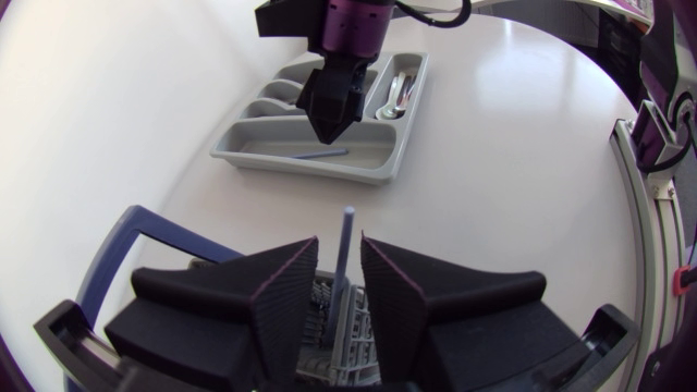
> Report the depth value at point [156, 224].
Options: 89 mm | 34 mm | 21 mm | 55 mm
89 mm
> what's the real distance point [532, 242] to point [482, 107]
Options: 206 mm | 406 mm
206 mm
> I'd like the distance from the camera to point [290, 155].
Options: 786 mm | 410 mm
410 mm
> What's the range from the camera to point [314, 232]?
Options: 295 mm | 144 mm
295 mm
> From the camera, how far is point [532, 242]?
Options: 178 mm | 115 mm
178 mm
